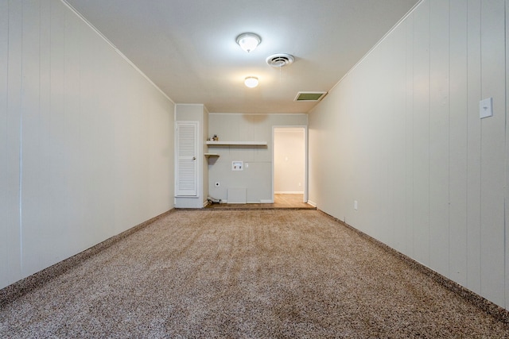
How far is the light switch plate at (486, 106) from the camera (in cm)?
130.0
